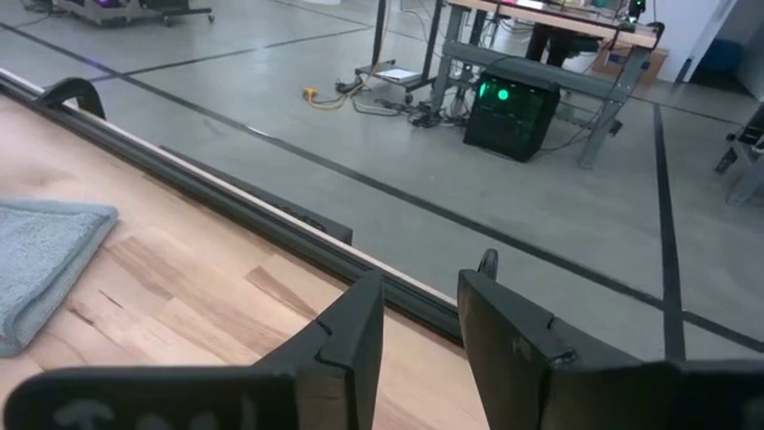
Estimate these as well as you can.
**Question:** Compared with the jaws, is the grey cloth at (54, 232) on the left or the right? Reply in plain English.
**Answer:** To line up with the grey cloth at (54, 232), the gripper must shift left.

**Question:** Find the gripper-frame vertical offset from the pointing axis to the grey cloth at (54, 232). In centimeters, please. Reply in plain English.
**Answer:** The up/down move of the end effector in its own frame that lines it up with the grey cloth at (54, 232) is 7.0 cm down.

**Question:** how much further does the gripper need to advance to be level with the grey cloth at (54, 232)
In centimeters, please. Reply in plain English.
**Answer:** The along-axis distance from the fingertips to the grey cloth at (54, 232) works out to 20.1 cm.

